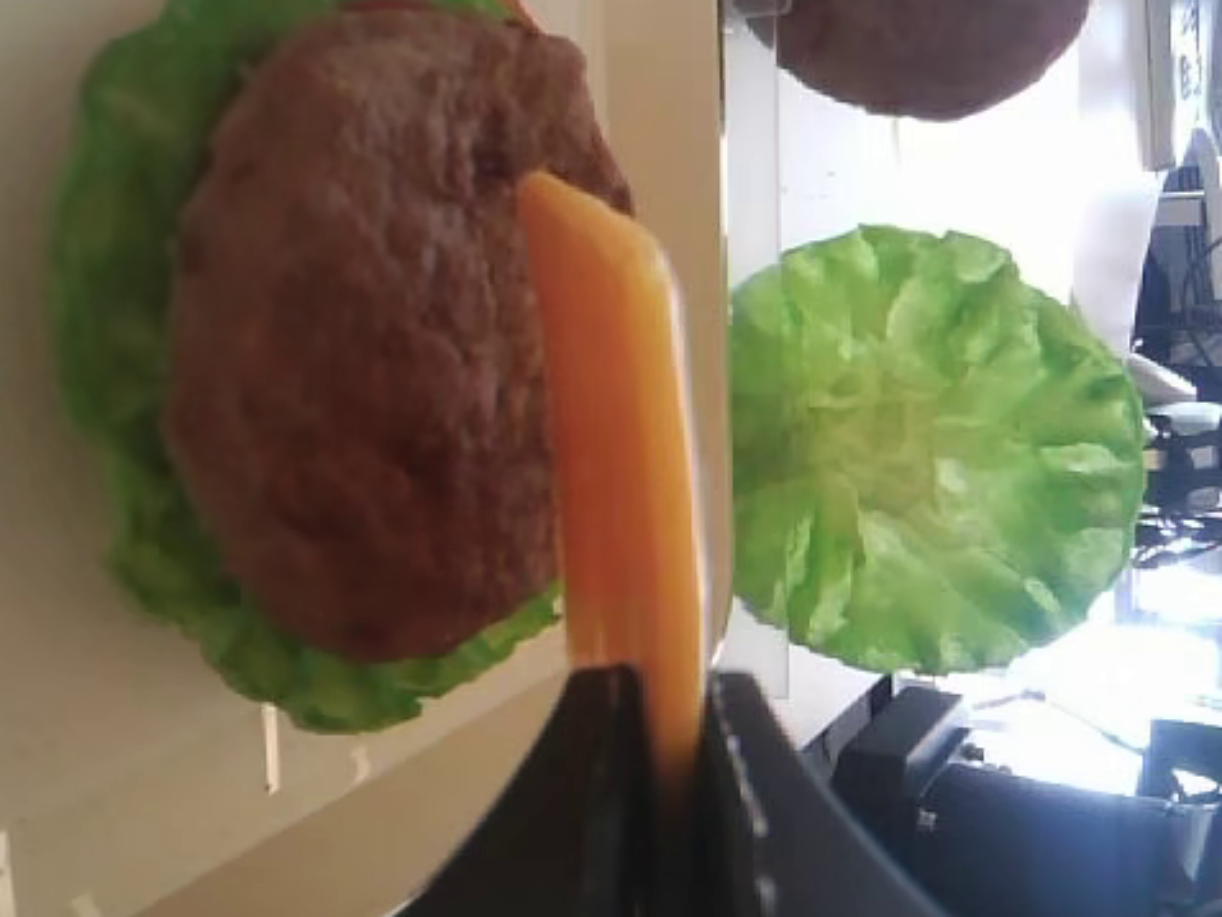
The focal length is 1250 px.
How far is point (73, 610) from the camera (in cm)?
17.4
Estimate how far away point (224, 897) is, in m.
0.19
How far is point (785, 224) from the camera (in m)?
0.37
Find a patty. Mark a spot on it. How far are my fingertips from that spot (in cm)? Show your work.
Where the fingertips would meet: at (664, 725), depth: about 12.1 cm
Patty: at (357, 411), depth: about 15.6 cm
Forward = object depth - fingertip depth = 15.6 - 12.1 = 3.5 cm
Right of the fingertips: about -3.8 cm
Down from the fingertips: about -3.1 cm
Straight-line distance = sqrt(forward^2 + right^2 + down^2) = sqrt(3.5^2 + (-3.8)^2 + (-3.1)^2) = 6.0 cm
